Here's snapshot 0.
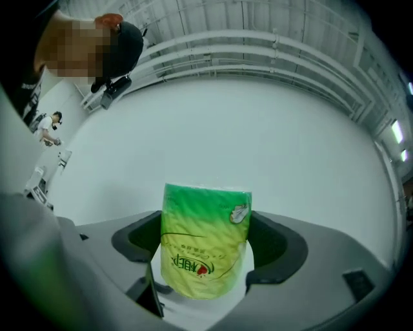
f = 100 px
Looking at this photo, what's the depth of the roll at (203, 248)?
Approx. 53 mm.
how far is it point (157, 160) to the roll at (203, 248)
Approx. 371 mm.
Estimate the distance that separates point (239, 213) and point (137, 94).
Approx. 1766 mm.
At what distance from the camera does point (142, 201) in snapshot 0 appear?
Approx. 283 mm.
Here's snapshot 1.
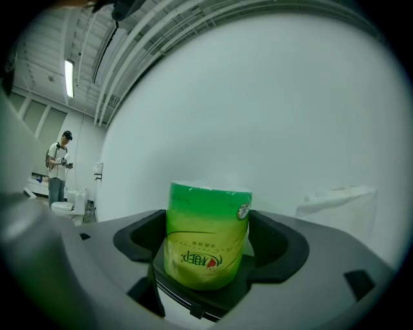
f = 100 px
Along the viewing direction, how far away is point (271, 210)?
Approx. 108 mm.
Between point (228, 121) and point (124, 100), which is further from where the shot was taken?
Point (124, 100).
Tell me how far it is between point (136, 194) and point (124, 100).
Approx. 2202 mm.
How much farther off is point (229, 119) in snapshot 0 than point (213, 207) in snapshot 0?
Approx. 377 mm.
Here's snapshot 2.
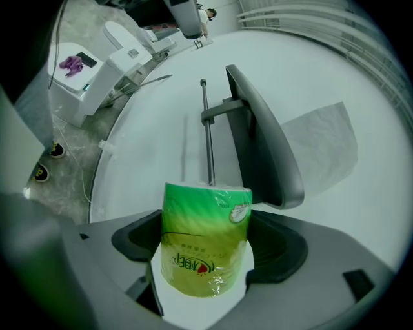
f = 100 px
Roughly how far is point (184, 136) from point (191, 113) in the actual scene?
Approx. 93 mm.
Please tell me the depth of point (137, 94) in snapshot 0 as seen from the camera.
Approx. 1060 mm.
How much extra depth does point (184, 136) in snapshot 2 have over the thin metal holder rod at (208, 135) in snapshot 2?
Approx. 126 mm.
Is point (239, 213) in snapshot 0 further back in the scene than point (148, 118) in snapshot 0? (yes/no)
No.
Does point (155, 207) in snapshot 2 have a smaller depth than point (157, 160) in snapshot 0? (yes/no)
Yes.
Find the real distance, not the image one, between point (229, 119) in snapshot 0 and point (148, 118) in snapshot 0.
Approx. 514 mm.
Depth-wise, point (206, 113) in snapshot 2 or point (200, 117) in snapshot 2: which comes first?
Point (206, 113) in snapshot 2.
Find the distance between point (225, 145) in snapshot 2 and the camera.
Approx. 208 mm.
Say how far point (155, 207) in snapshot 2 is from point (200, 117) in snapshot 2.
Approx. 277 mm.
